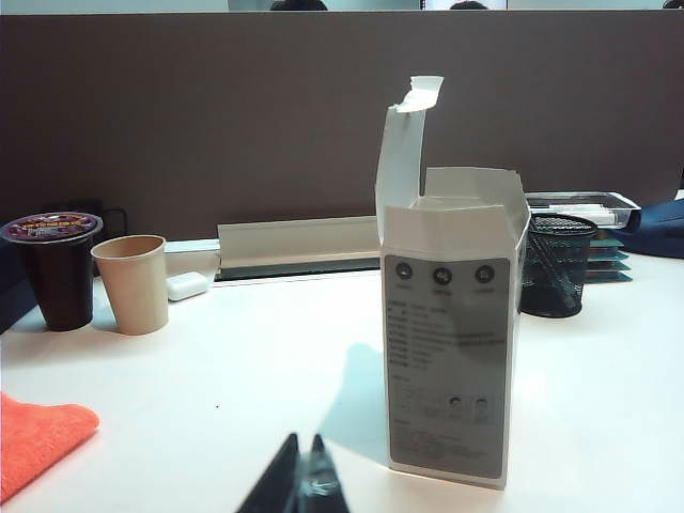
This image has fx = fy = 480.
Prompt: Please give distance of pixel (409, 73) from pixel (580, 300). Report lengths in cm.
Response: 40.4 centimetres

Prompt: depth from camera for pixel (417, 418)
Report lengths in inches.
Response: The camera is 12.6 inches from pixel (417, 418).

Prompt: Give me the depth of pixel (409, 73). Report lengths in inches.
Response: Estimated at 28.5 inches.

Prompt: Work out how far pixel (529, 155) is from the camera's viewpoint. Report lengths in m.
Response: I'd say 0.796 metres.

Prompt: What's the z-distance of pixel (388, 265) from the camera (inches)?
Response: Looks like 11.3 inches.

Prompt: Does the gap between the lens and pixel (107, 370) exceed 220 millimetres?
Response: Yes

